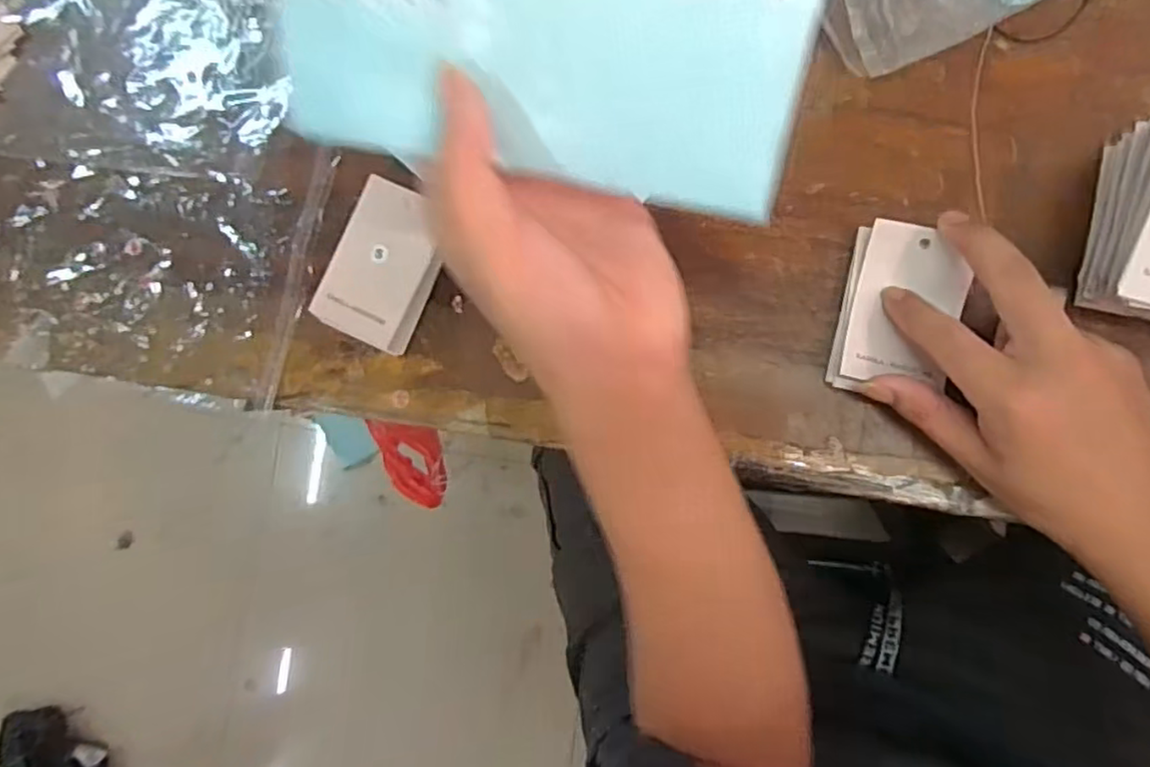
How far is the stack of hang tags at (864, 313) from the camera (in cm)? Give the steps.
Opposite edges: (892, 219), (854, 391)
Real size: about 8.4 cm
Size in the image = sqrt((892 - 854)^2 + (391 - 219)^2) = 176 px
Focal length: about 660 px
Distance = focal length * real size / size in the image = 660 * 8.4 / 176 = 31.5 cm
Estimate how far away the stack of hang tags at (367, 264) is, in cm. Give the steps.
Opposite edges: (417, 192), (352, 338)
Real size: about 8.5 cm
Size in the image = sqrt((417 - 352)^2 + (338 - 192)^2) = 160 px
Distance = focal length * real size / size in the image = 660 * 8.5 / 160 = 35.1 cm
